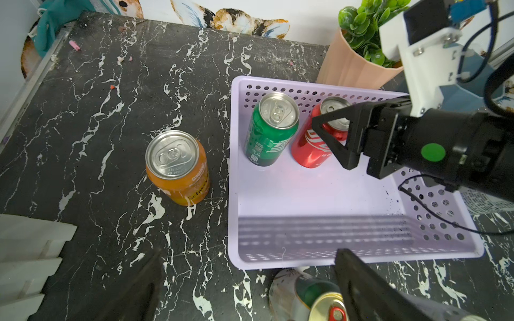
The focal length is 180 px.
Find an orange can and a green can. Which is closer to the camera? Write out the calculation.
Orange can: at (177, 171), depth: about 18.5 cm
Green can: at (273, 123), depth: about 22.3 cm
Compare the depths: 18.5 < 22.3
Closer to the camera: orange can
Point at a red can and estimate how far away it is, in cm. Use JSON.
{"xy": [311, 152], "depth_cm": 28.5}
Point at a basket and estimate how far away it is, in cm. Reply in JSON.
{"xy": [300, 212], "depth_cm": 30.1}
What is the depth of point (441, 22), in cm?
14.5
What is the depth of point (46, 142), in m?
0.285
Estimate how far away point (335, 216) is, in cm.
30.8
